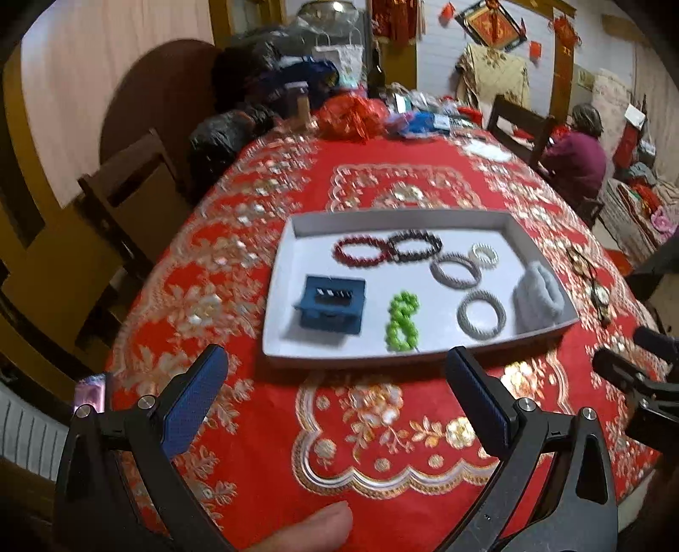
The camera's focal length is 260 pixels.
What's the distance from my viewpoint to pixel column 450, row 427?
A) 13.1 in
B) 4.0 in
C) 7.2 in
C
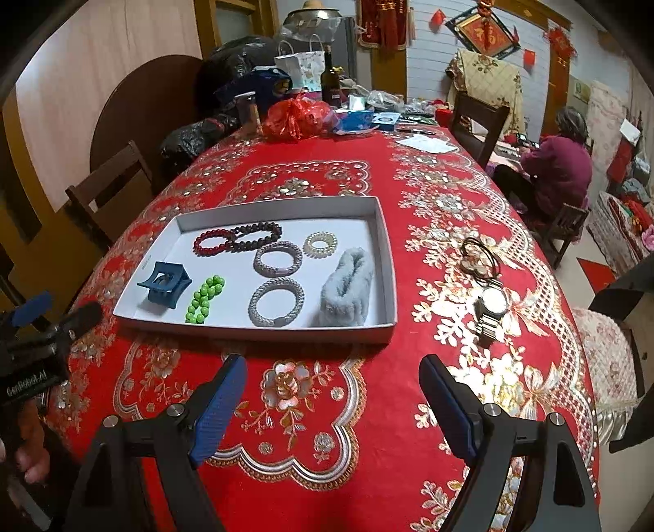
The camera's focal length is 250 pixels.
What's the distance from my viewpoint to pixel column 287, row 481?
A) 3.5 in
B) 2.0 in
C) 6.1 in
C
